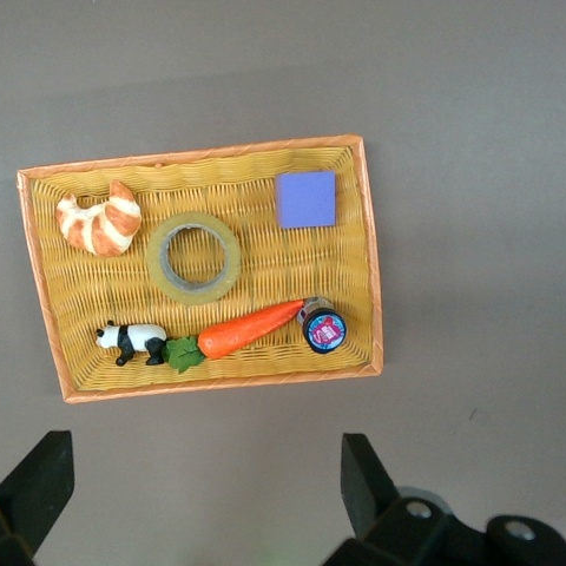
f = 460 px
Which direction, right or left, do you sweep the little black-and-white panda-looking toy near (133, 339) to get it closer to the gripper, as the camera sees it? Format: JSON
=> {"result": "right"}
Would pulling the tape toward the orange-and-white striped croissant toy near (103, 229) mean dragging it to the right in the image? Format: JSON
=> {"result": "no"}
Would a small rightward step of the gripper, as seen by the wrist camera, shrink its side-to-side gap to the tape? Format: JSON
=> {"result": "no"}
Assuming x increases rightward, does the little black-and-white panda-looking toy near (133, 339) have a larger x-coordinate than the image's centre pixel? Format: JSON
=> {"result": "no"}
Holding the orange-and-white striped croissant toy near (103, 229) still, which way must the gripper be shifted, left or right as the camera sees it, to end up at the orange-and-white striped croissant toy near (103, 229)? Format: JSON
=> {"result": "left"}
